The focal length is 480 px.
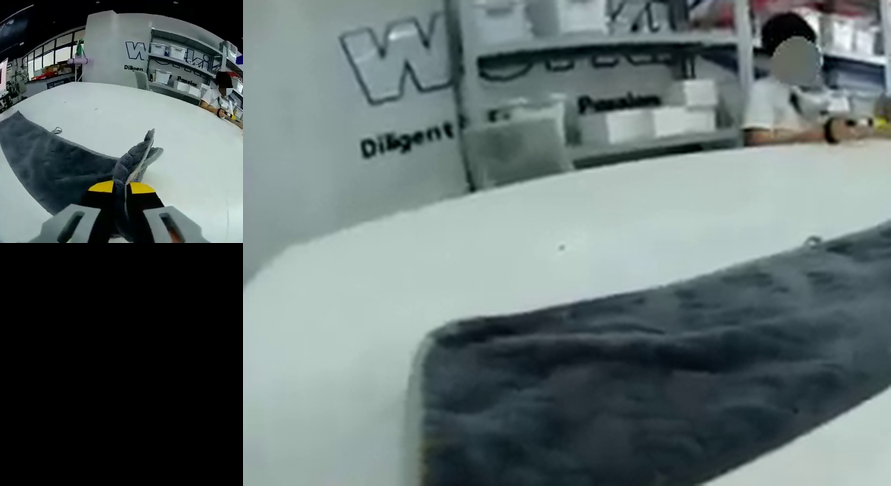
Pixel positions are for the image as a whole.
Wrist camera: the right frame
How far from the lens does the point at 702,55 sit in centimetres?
293.2

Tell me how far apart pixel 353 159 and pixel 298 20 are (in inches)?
34.69

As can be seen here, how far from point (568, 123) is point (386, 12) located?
4.213 ft

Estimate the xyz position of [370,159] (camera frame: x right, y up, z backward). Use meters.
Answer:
(-1.078, 0.487, -2.430)

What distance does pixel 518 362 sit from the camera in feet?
0.86

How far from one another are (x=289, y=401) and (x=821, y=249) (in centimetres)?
45.4

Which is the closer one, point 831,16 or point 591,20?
point 591,20

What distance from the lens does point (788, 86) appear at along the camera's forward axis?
1.58 metres

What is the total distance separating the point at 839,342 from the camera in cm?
23.4

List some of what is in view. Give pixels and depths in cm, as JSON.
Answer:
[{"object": "grey towel", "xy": [683, 387], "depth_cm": 21.9}]

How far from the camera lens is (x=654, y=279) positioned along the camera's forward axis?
39.2 cm

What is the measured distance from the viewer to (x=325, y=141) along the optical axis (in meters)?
2.30

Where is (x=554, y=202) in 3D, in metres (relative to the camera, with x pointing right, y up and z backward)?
(-0.022, 0.069, -0.803)

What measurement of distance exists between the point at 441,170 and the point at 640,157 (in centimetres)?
116.2

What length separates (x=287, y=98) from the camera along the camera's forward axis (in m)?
2.15

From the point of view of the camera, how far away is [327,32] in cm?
217.3

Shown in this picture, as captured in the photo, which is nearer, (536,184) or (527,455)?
(527,455)

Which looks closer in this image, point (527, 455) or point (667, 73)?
point (527, 455)
